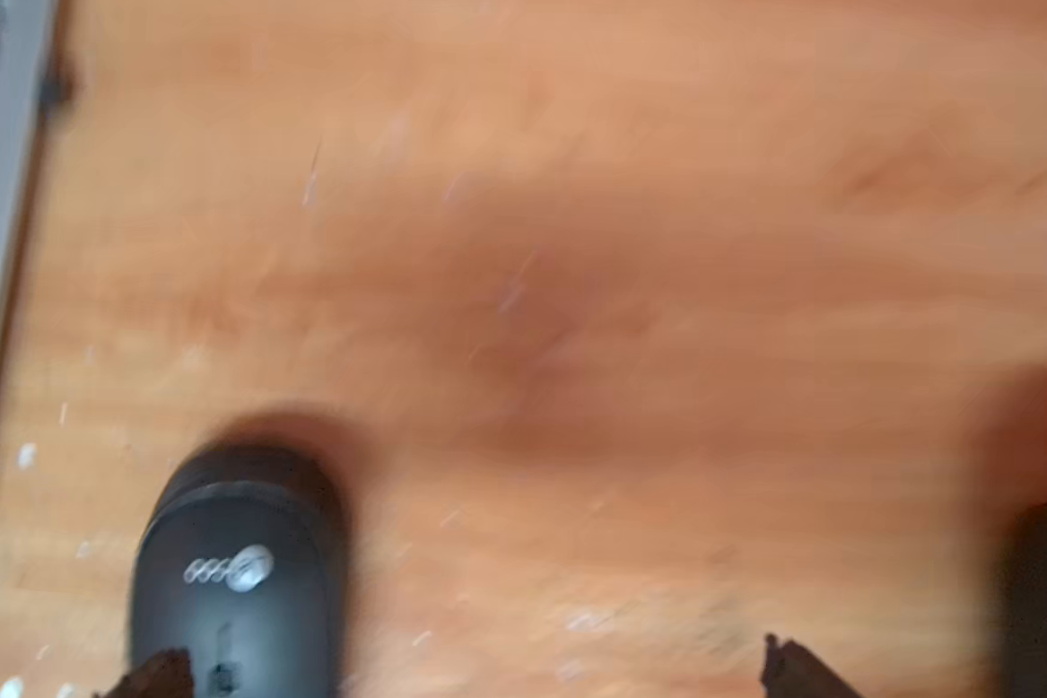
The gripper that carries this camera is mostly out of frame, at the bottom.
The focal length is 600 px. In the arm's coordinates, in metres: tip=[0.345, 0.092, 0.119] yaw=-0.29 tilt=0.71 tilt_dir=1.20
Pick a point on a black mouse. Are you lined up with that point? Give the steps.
Black mouse: pixel (243, 550)
Spot straight below the gripper: (463, 589)
Offset right in the image ≈ -0.061 m
Offset up in the image ≈ 0.014 m
Image right, in the arm's axes = (cos(yaw), sin(yaw)) = (cos(-0.29), sin(-0.29)) = (0.958, -0.286)
Image up, in the arm's axes = (-sin(yaw), cos(yaw)) = (0.286, 0.958)
Move = offset right × image right + offset up × image up = -0.061 × (0.958, -0.286) + 0.014 × (0.286, 0.958) = (-0.054, 0.031) m
Goal = tip + move = (0.345, 0.092) + (-0.054, 0.031) = (0.291, 0.123) m
Distance to move = √((-0.054)² + 0.031²) = 0.062 m
Lined up (within 0.02 m)? 0.062 ≥ 0.02, so no
